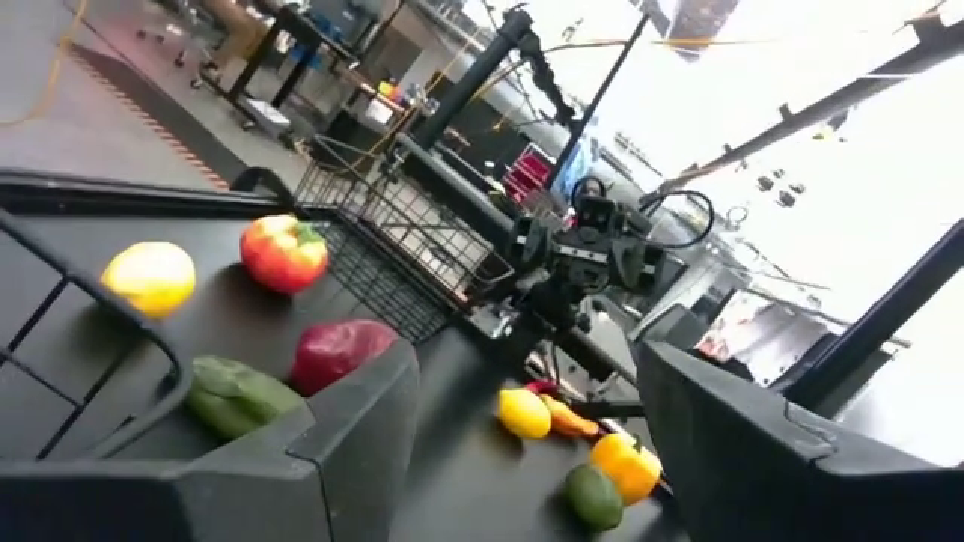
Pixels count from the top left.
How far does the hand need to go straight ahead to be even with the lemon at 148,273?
Approx. 197 mm
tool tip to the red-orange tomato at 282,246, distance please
Approx. 401 mm
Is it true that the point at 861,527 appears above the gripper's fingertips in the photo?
No
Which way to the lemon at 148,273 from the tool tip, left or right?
Left
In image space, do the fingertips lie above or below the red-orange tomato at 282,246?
Below
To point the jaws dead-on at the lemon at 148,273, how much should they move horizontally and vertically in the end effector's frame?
Left by 230 mm; down by 50 mm
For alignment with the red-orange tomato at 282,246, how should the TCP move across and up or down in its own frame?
Left by 202 mm; down by 74 mm
